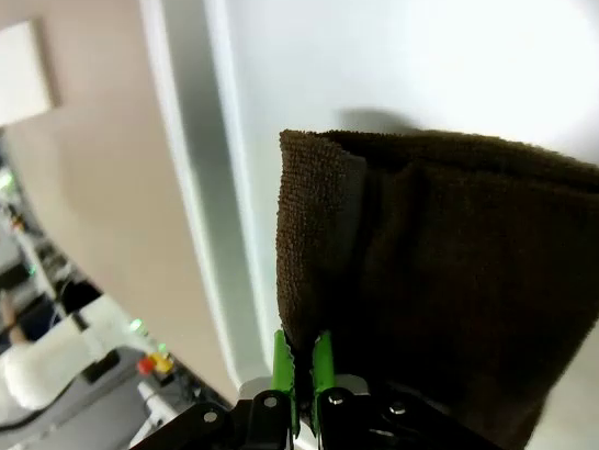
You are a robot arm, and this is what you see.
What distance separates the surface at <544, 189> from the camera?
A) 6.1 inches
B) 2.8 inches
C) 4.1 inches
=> C
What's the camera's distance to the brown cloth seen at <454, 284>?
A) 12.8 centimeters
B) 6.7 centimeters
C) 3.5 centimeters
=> A
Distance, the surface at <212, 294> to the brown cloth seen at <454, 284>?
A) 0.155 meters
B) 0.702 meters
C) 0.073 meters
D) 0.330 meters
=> A
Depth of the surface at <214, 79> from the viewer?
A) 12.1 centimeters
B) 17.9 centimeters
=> B
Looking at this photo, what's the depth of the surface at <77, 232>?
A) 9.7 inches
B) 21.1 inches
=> B
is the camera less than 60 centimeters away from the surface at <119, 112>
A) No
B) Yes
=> B
